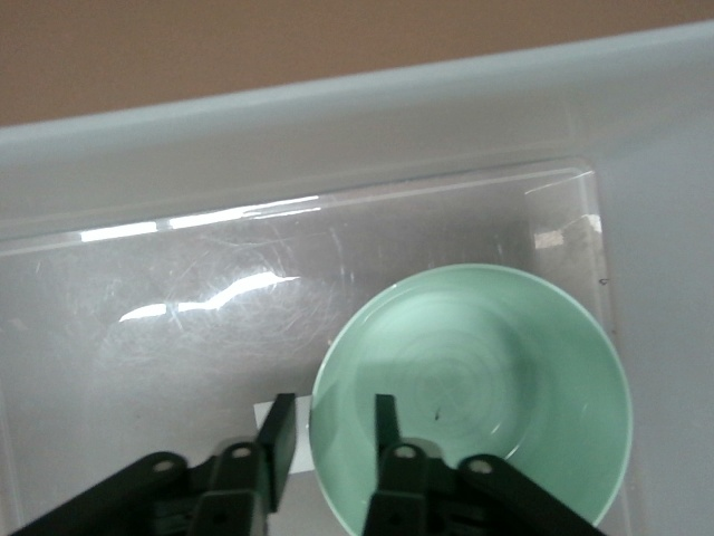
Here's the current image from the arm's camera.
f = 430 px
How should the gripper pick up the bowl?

Gently pinch its rim.

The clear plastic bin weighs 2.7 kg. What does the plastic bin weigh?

The plastic bin weighs 2.7 kg.

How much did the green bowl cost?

The photo doesn't show what the bowl cost, so I can't tell.

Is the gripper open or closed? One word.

Open

Find the real distance, not the image one, between point column 258, row 19 and the bowl at column 491, row 381. [centimetres]

20.3 centimeters

